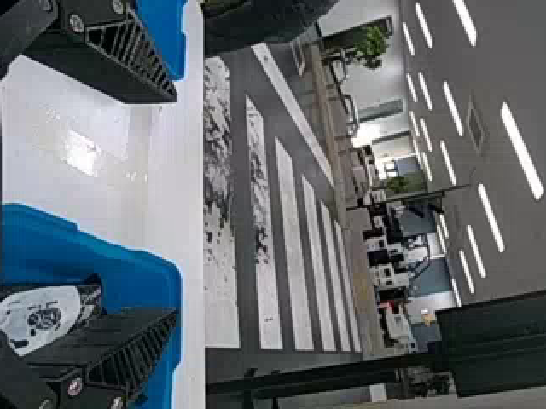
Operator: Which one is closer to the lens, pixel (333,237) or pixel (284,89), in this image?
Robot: Pixel (284,89).
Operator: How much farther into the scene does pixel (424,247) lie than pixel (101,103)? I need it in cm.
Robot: Approximately 846 cm.
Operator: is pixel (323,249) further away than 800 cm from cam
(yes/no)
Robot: No.
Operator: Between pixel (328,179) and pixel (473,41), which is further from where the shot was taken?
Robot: Pixel (328,179).
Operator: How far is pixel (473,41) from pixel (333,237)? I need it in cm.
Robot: Approximately 359 cm.
